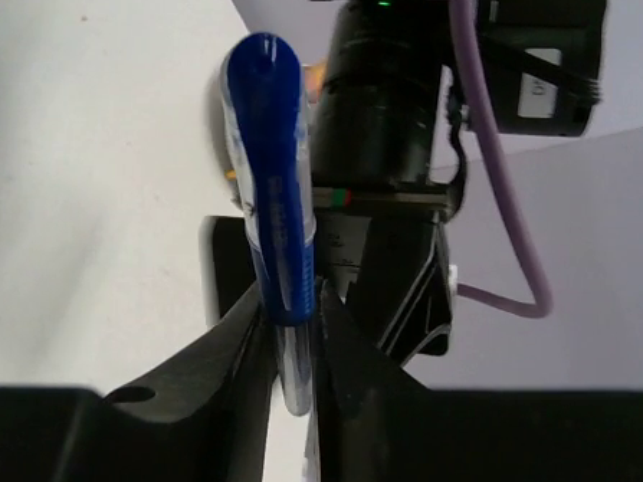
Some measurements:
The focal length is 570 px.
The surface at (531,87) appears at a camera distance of 0.234 meters.
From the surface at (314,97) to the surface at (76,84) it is 0.251 meters.
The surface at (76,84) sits 0.418 meters from the camera.
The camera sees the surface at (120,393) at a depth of 0.076 meters.
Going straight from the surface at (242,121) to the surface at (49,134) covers 0.371 meters.
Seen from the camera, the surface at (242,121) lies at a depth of 0.068 meters.
